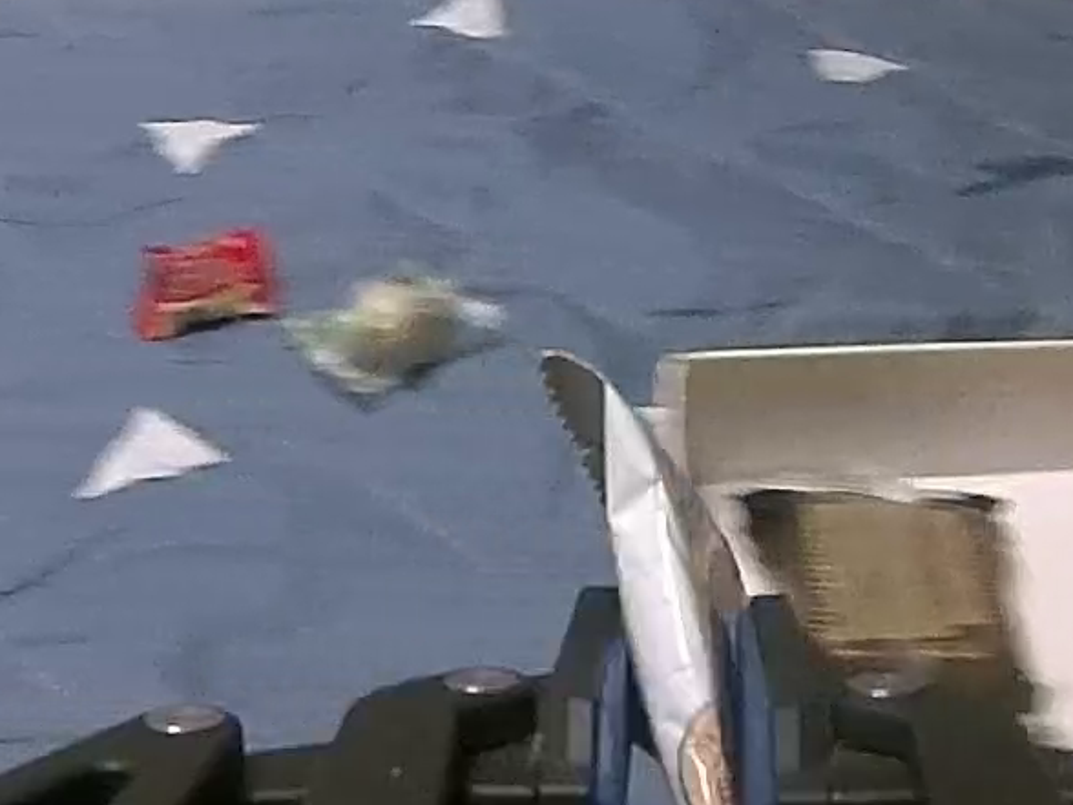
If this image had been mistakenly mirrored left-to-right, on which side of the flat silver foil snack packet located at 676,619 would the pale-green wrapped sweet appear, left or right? right
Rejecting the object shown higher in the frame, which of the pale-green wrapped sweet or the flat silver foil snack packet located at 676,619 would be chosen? the flat silver foil snack packet
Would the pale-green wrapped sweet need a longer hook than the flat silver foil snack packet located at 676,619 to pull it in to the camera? yes
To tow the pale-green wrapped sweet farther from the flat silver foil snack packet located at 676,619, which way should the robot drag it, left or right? left
